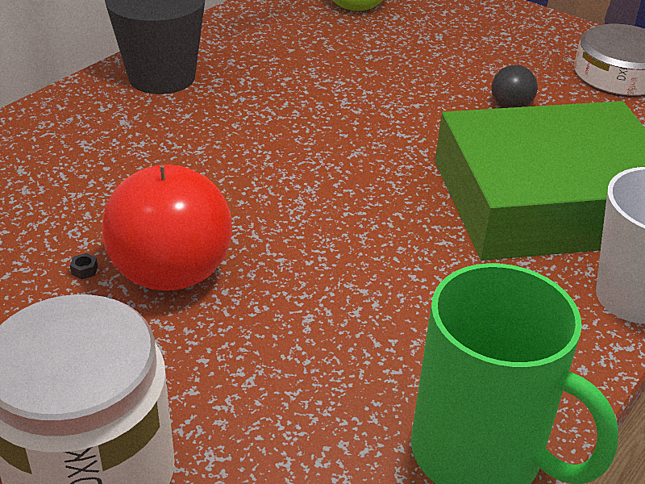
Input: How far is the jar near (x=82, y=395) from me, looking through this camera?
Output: 419 mm
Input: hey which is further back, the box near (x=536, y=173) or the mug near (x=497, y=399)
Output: The box
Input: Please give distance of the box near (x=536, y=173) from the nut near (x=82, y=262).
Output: 324 mm
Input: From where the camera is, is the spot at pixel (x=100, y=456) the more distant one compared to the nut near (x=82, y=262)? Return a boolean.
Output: False
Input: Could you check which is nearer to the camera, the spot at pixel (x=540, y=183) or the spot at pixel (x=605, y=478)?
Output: The spot at pixel (x=540, y=183)
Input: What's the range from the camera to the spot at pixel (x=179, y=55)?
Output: 790 mm
